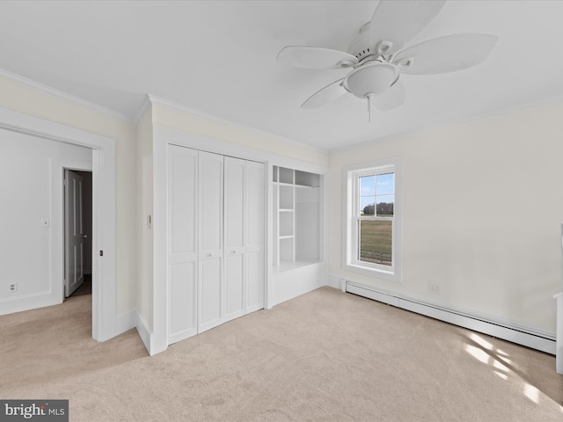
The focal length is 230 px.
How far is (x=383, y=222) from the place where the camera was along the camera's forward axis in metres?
3.64

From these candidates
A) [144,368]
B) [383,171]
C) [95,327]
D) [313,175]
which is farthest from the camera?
[313,175]

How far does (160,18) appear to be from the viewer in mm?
1319

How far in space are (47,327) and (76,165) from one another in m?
2.24

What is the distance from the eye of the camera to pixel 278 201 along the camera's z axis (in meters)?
3.75

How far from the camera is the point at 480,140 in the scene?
2.62m

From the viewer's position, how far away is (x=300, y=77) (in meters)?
1.89

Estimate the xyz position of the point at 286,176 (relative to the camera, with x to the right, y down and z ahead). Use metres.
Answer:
(0.09, -0.61, 4.13)

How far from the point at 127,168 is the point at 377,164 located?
3.34 m

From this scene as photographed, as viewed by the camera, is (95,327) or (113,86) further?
(95,327)

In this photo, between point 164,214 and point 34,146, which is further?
point 34,146

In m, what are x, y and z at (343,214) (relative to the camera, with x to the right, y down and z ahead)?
(1.05, 0.07, 3.98)

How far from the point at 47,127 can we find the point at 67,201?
205 cm

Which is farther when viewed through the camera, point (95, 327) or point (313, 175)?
point (313, 175)

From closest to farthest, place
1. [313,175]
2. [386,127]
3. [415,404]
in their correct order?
[415,404]
[386,127]
[313,175]

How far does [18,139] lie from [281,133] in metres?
3.57

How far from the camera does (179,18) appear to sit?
1.33 meters

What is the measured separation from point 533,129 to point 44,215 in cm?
605

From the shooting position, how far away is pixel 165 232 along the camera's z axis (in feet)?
7.50

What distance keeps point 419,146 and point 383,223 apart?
1202mm

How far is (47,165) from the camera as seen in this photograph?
3.35 m

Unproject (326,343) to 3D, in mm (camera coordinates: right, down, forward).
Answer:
(462, 1351, 2391)

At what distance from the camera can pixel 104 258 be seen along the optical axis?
8.20 ft
